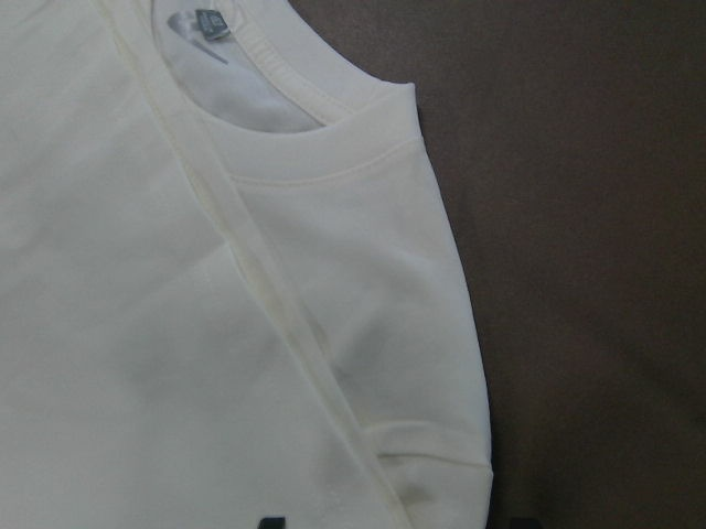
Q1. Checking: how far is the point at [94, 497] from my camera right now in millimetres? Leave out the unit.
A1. 188

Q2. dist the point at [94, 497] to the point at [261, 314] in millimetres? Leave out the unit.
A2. 92

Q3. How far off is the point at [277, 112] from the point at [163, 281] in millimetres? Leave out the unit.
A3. 82

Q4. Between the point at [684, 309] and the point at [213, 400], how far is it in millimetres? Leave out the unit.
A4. 162

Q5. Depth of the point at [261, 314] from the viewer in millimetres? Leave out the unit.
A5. 191

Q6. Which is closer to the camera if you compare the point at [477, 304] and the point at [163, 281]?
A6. point at [477, 304]

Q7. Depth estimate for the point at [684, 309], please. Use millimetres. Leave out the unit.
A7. 161

